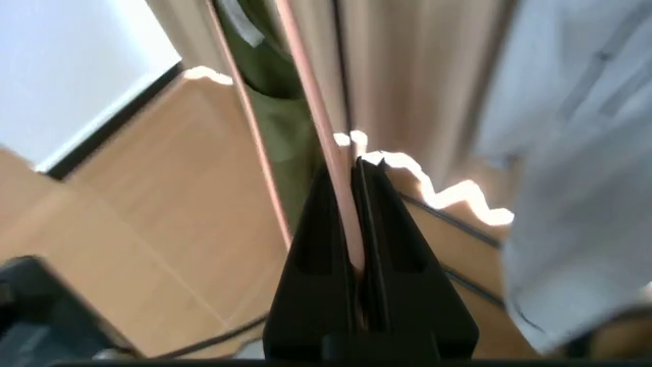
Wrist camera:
<question>does the point at (600, 193) sit closer to the lens than the point at (247, 257) does</question>
<answer>yes</answer>
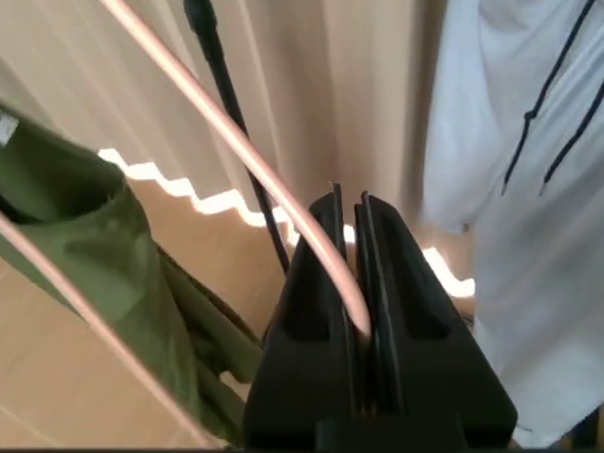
<question>does the point at (235, 174) sit closer to the lens than the point at (586, 221) does</question>
<answer>no</answer>
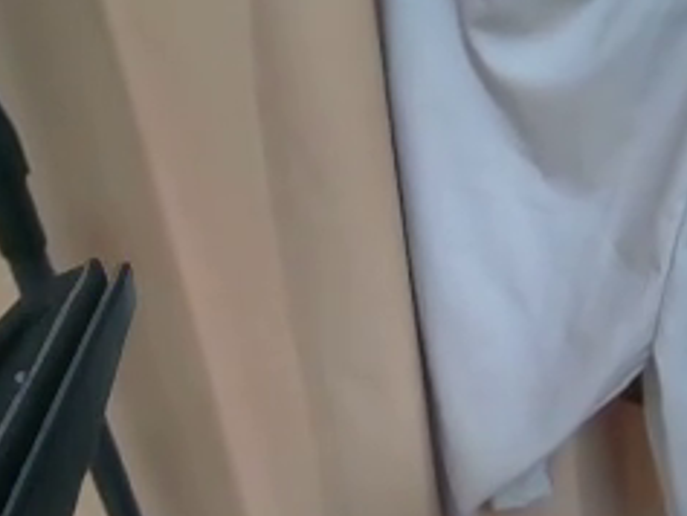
<question>does the point at (644, 210) sit closer to the lens than the point at (152, 42) does</question>
<answer>yes</answer>
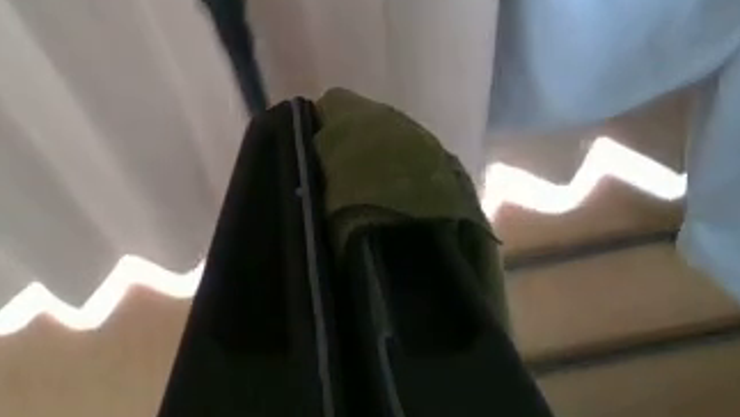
<question>does the point at (642, 255) sit closer to the lens than the point at (8, 241) does</question>
<answer>no</answer>
